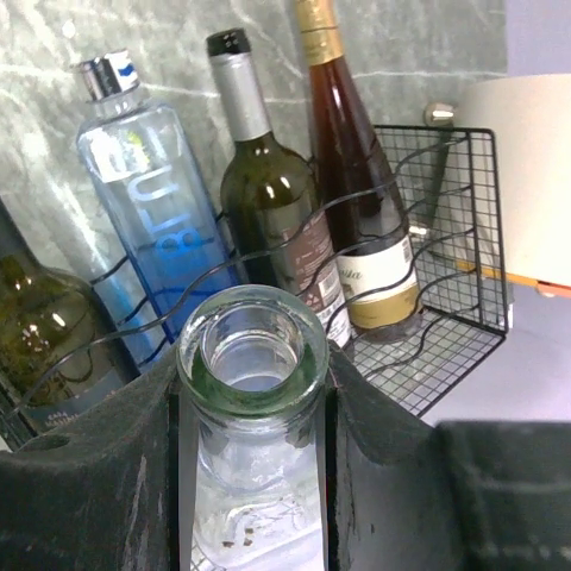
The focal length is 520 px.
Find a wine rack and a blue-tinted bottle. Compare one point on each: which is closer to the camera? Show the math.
Wine rack: pixel (445, 344), depth ≈ 52.9 cm
Blue-tinted bottle: pixel (133, 149), depth ≈ 29.8 cm
Comparison: 29.8 < 52.9
Closer to the camera: blue-tinted bottle
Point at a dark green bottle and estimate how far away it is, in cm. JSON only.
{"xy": [43, 314], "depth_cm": 29.6}
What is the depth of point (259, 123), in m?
0.357
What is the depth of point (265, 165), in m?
0.367
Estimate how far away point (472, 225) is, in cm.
44.1
